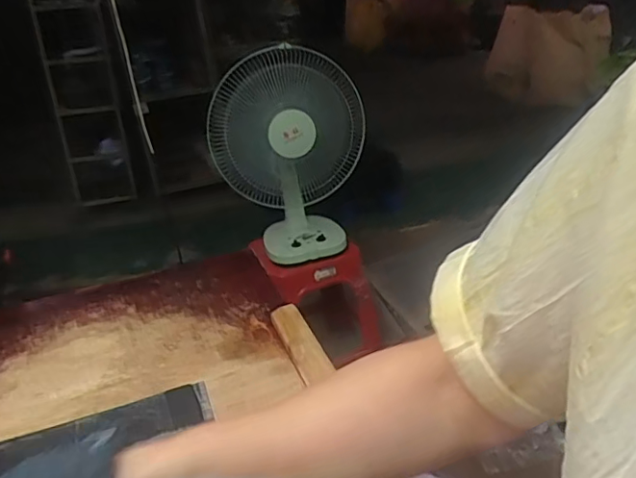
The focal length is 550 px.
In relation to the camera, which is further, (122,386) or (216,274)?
(216,274)

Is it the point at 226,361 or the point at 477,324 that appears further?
the point at 226,361

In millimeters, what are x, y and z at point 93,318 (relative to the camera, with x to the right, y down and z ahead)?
(-317, 113, 775)

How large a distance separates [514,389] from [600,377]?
0.09 m

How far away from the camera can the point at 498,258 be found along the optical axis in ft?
0.97

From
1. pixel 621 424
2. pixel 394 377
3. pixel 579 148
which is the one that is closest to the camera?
pixel 621 424

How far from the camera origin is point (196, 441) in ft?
1.05

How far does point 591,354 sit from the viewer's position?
22.0 cm

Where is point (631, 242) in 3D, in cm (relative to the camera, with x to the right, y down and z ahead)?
(12.0, 0.1, 21.1)

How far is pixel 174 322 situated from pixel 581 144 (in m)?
0.61

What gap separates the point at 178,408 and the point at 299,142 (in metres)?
0.95

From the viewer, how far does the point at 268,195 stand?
1.48 meters

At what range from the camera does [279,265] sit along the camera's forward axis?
1566 mm

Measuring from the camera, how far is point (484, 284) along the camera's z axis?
30.3 centimetres

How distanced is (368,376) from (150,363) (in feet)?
1.32

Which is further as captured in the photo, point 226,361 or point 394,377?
point 226,361

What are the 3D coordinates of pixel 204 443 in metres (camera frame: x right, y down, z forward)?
(-0.066, 0.119, 0.319)

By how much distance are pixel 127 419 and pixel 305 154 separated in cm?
98.3

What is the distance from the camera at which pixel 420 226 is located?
262.5cm

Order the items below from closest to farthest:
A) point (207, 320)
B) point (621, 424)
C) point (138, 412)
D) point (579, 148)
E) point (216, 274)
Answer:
point (621, 424)
point (579, 148)
point (138, 412)
point (207, 320)
point (216, 274)

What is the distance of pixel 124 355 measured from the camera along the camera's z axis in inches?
26.83

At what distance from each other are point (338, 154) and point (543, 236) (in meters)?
1.29

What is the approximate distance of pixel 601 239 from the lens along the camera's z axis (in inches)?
8.69
